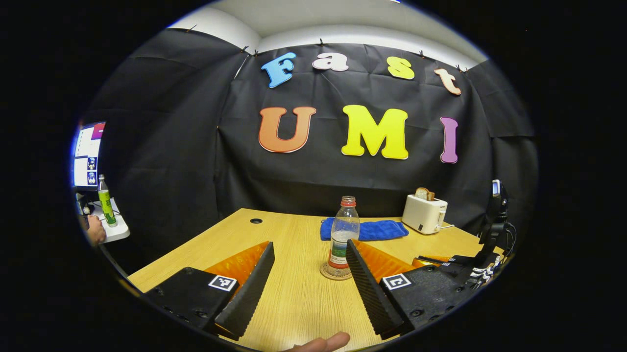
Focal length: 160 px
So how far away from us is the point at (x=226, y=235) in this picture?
16.7 inches

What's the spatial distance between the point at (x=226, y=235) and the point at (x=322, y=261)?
12.7 inches

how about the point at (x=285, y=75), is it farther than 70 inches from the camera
No

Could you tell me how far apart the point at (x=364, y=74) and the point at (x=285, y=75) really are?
18.0 inches

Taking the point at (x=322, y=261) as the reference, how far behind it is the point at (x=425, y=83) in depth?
8.8 inches

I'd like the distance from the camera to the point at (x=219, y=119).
27.1 inches

